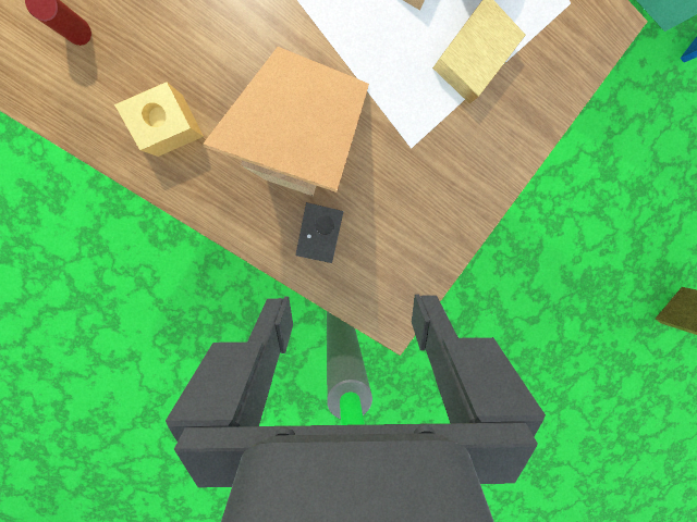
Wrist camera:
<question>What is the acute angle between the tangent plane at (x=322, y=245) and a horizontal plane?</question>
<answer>About 0 deg</answer>
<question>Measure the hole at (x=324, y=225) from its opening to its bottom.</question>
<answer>About 0.007 meters</answer>
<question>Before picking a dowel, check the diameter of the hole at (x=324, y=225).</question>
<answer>About 0.032 meters</answer>
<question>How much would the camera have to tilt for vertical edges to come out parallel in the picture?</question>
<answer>About 79 deg</answer>
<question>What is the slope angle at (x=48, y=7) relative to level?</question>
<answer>About 0 deg</answer>
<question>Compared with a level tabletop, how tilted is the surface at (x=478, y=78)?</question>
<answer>About 0 deg</answer>
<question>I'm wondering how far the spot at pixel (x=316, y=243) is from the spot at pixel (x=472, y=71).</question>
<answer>About 0.374 meters</answer>
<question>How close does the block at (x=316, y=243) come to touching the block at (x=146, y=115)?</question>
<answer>About 0.197 meters</answer>
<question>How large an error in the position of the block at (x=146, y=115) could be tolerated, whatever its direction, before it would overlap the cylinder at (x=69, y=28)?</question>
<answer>About 0.114 meters</answer>
